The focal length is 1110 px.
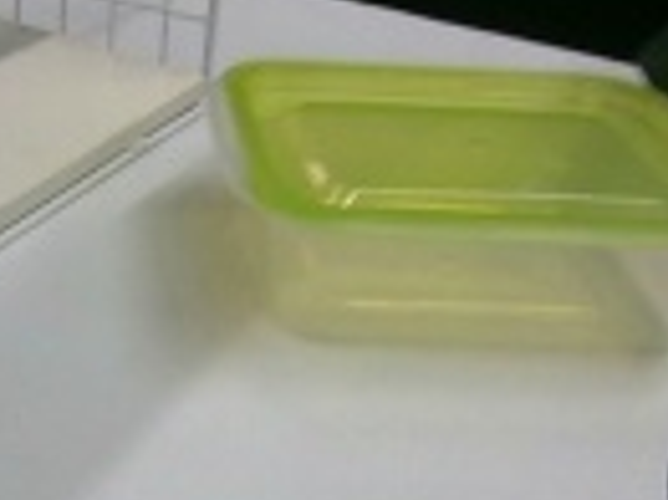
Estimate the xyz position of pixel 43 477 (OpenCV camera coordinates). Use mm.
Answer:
(-71, 56, 265)

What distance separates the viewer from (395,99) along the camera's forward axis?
0.403 m

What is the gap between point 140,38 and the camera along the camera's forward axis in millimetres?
521

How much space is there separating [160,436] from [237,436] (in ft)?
0.066

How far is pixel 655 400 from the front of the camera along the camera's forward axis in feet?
1.128

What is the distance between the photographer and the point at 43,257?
350 mm

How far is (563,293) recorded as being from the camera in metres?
0.388

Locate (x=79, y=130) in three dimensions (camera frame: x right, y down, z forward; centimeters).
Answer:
(-9.4, -4.5, 40.6)

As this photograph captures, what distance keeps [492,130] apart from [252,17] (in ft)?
0.680

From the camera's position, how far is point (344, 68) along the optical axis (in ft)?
1.320

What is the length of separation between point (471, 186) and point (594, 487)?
122mm

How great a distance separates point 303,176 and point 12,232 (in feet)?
0.315

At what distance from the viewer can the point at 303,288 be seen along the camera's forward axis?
0.362m

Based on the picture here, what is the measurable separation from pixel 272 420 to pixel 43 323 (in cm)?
7.4

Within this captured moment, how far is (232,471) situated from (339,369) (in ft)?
0.188

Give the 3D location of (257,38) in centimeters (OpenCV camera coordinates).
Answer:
(-3.8, -10.3, 54.7)

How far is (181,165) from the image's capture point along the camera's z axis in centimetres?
41.9

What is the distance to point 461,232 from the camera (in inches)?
13.16
